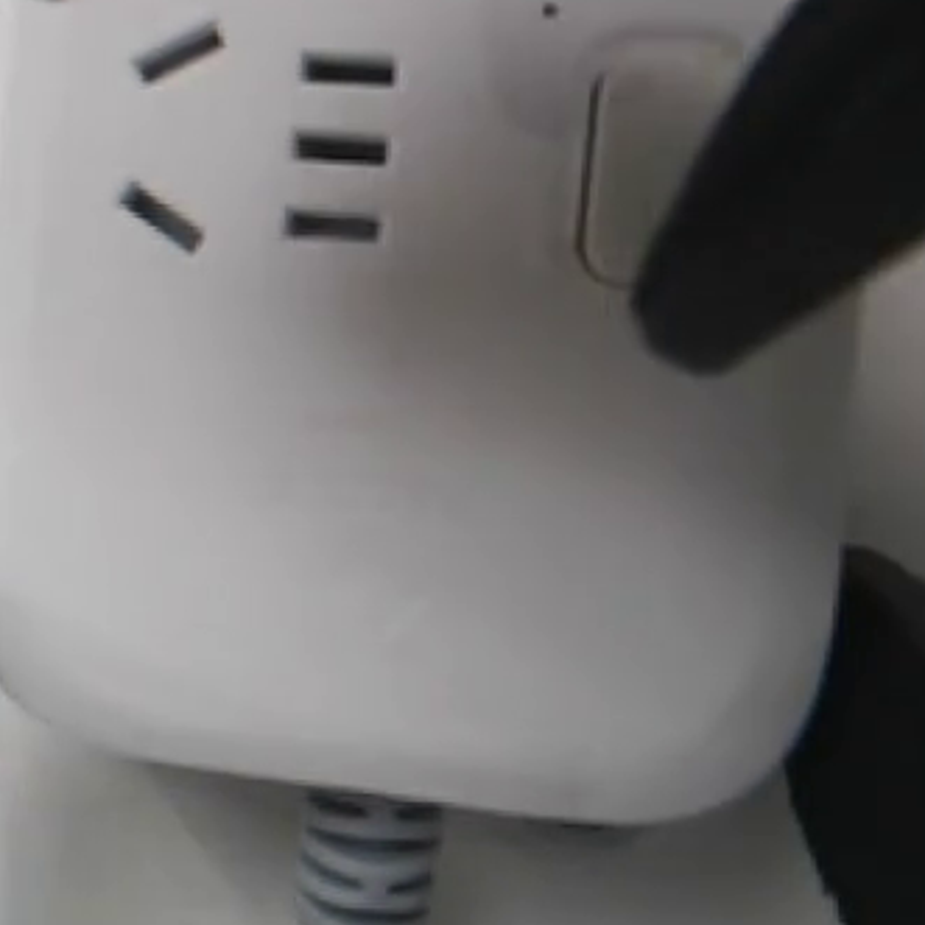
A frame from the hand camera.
end effector centering move for the end switch seen at <618, 152> ... right: 0.02 m and up: 0.05 m
